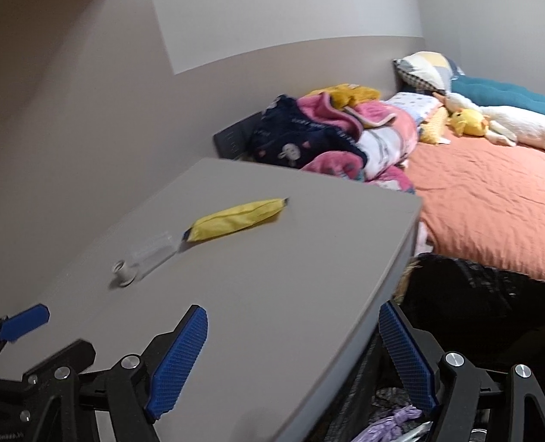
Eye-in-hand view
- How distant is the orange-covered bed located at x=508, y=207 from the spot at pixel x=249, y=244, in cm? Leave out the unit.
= 83.6
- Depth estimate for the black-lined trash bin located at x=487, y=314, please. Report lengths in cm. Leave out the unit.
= 29.7
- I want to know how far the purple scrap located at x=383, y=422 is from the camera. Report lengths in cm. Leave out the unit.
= 31.0
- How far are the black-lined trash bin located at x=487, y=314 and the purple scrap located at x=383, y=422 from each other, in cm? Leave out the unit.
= 24.5
